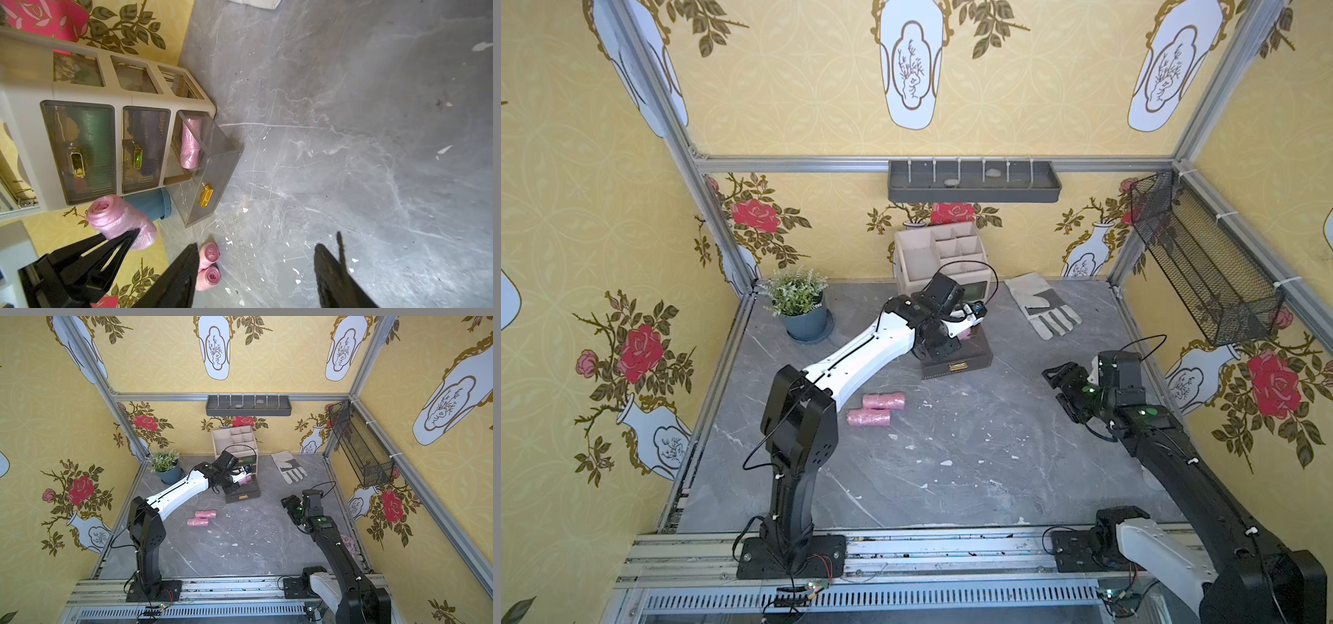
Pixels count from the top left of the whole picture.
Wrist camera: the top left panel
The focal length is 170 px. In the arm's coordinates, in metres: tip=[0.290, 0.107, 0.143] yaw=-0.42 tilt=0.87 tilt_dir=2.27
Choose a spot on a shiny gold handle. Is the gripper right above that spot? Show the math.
Shiny gold handle: at (206, 197)
Going straight down, the gripper lands at: (345, 193)
Error right in the picture: about -0.212 m
Error up in the picture: about -0.049 m
Picture right, in the arm's axes = (cos(yaw), sin(yaw)) = (cos(-0.42), sin(-0.42)) = (0.913, -0.408)
Picture up, in the arm's axes = (-sin(yaw), cos(yaw)) = (0.408, 0.913)
Move = error right * picture right + error up * picture up = -0.212 * (0.913, -0.408) + (-0.049) * (0.408, 0.913) = (-0.214, 0.042) m
Target = tip + move = (0.290, 0.107) + (-0.214, 0.042) = (0.076, 0.149) m
Length of the move = sqrt((-0.214)^2 + 0.042^2) = 0.218 m
Lined up (within 0.02 m)? 0.218 >= 0.02, so no
